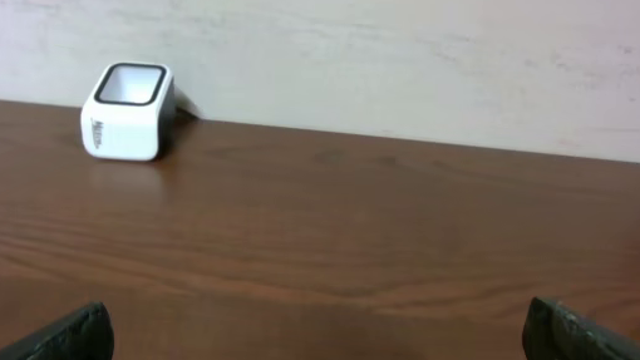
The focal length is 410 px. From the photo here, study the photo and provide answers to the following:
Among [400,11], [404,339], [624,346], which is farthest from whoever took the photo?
[400,11]

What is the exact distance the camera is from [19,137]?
0.503m

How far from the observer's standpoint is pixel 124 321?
0.285 meters

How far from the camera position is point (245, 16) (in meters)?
0.534

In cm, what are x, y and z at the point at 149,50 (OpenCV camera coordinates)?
(-23.5, -17.9, 56.0)

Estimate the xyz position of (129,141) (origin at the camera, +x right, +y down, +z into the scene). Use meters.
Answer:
(-0.217, -0.044, 0.460)

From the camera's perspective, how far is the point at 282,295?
0.322m

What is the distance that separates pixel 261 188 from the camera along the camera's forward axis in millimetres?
454

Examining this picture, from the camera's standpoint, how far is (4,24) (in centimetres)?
55.1

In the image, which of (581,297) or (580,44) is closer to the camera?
(581,297)

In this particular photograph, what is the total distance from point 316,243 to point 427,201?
0.154 metres

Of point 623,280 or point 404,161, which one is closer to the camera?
point 623,280

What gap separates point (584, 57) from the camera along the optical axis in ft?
1.772

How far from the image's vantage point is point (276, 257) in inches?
14.15

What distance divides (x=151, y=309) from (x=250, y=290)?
0.245 ft

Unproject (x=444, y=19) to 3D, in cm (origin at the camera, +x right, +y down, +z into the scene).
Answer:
(15.9, -20.5, 52.5)

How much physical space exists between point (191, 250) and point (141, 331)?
9.0cm

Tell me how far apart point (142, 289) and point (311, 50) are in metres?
0.375

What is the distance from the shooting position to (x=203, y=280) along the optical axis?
1.073 feet

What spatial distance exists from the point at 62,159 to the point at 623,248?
0.623 metres

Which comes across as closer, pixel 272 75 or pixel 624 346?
pixel 624 346

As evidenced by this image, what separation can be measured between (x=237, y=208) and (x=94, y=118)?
19.6 centimetres

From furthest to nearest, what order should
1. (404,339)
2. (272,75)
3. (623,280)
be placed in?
(272,75) → (623,280) → (404,339)
